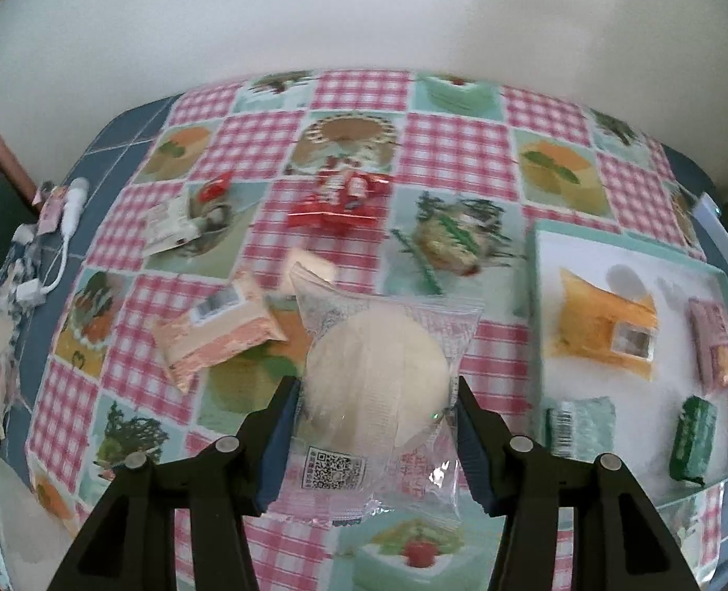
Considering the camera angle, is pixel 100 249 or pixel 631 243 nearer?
pixel 631 243

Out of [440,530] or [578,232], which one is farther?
[578,232]

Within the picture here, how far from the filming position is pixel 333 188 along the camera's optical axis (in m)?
0.24

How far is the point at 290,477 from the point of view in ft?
0.28

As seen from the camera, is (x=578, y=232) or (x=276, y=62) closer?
(x=578, y=232)

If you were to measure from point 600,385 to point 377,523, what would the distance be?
0.20 meters

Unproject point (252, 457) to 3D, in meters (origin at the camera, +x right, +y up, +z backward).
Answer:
(-0.028, -0.040, -0.069)

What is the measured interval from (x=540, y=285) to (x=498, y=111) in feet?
0.84

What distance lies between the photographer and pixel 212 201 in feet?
1.01

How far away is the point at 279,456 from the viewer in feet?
0.26

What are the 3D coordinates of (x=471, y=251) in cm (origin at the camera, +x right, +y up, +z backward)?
(8.2, 3.3, -23.2)

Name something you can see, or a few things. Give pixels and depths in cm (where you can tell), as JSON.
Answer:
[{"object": "green-labelled cake", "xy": [448, 241], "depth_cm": 23.7}, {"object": "clear wrapper", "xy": [377, 381]}, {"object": "tray", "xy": [538, 279], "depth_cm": 20.8}, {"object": "red packet", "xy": [338, 204], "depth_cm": 24.3}, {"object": "peach packet", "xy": [216, 334], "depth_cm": 20.1}, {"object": "pale green packet", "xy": [578, 420], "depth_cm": 16.3}]

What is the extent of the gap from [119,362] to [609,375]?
0.43 metres

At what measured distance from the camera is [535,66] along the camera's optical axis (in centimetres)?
32.5

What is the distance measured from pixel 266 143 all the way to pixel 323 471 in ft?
1.18

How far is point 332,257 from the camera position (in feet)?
0.86

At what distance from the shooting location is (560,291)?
0.753 feet

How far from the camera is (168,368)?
19.7 centimetres
